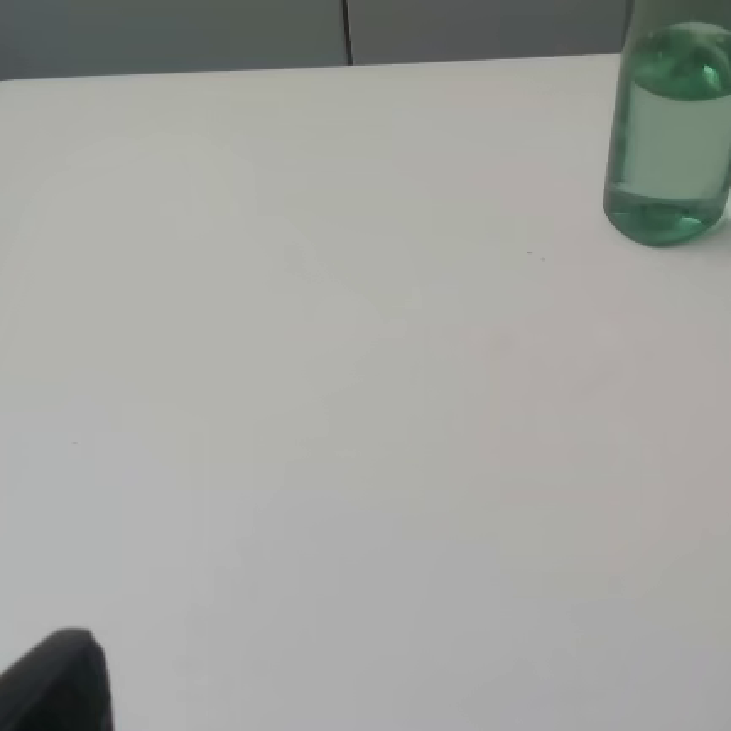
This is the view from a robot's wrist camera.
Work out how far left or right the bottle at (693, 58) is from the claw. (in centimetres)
Right: 11.7 cm.
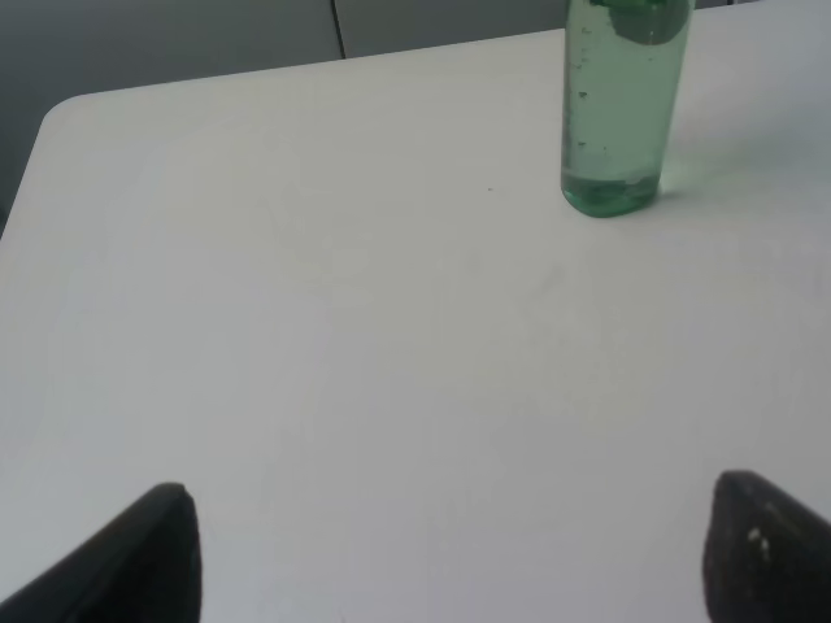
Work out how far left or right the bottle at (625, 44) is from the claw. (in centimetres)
Right: 9.5 cm.
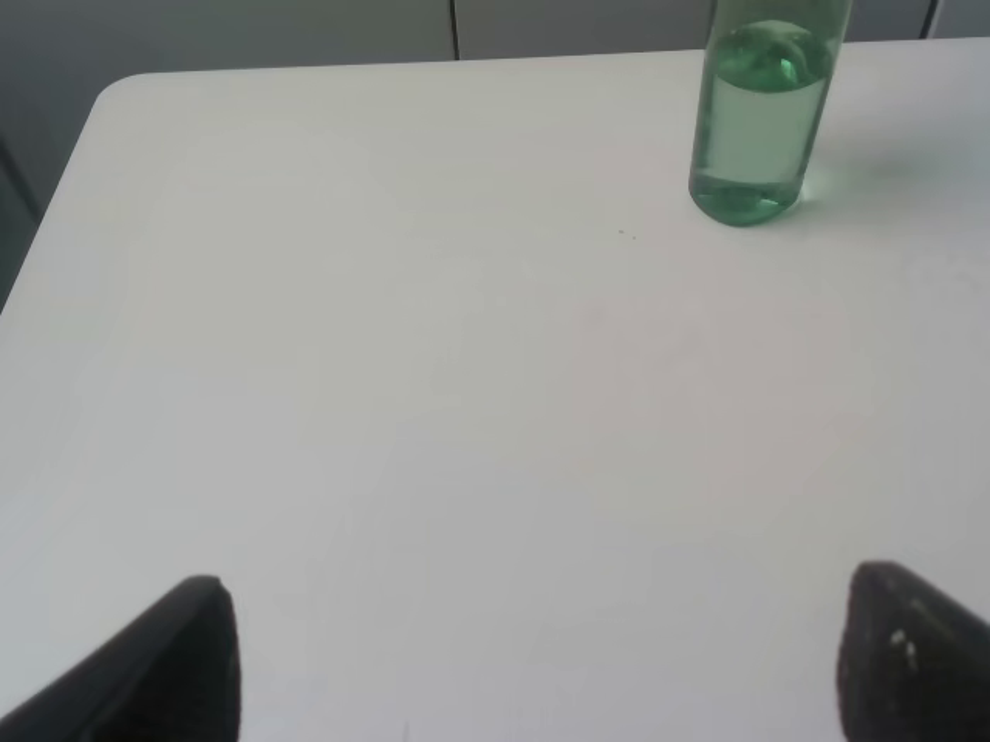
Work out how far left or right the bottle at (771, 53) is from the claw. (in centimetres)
Right: 11.7 cm.
